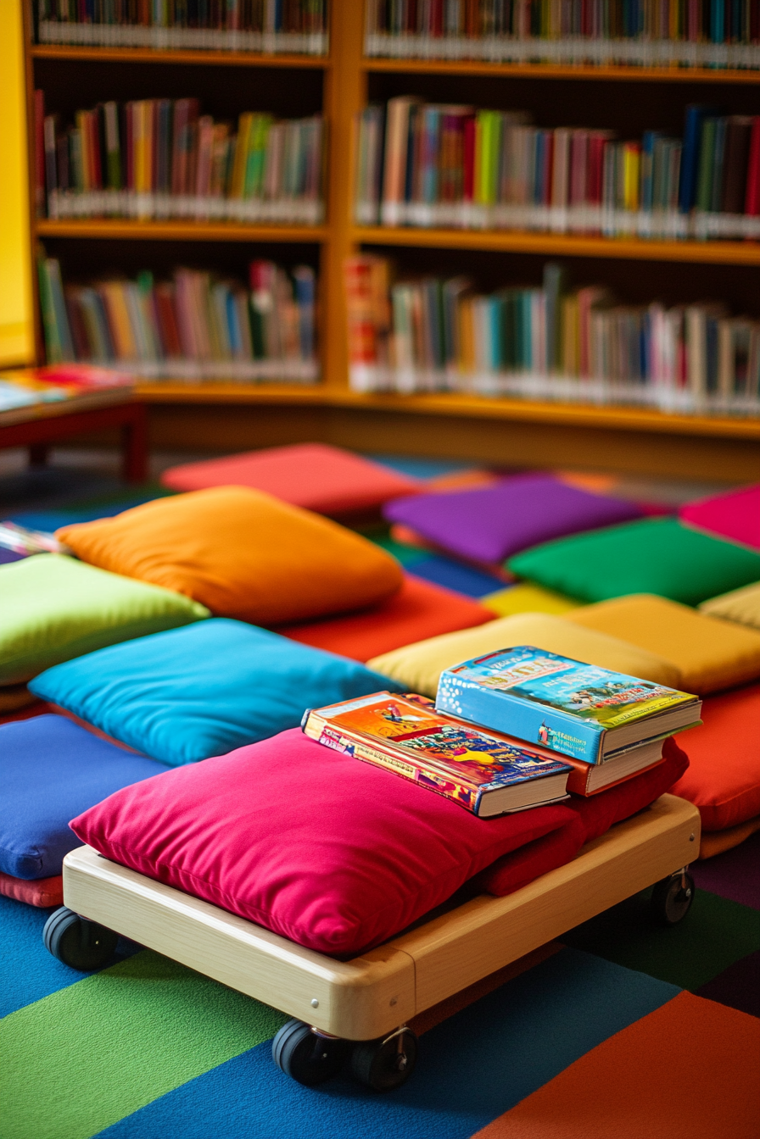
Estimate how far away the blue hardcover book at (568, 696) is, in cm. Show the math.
Endpoints: (444, 670), (666, 735)
True size: about 32.0 cm
Apparent size = sqrt((666 - 444)^2 + (735 - 670)^2) = 231 px
Focal length: about 1280 px
Distance from the camera = focal length * true size / apparent size = 1280 * 32.0 / 231 = 177.3 cm
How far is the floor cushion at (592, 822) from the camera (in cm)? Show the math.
Endpoints: (483, 890), (680, 749)
True size: about 32.5 cm
Apparent size = sqrt((680 - 483)^2 + (890 - 749)^2) = 242 px
Distance from the camera = focal length * true size / apparent size = 1280 * 32.5 / 242 = 171.9 cm
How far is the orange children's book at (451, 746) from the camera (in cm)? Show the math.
Endpoints: (332, 704), (549, 801)
True size: about 31.3 cm
Apparent size = sqrt((549 - 332)^2 + (801 - 704)^2) = 238 px
Distance from the camera = focal length * true size / apparent size = 1280 * 31.3 / 238 = 168.3 cm
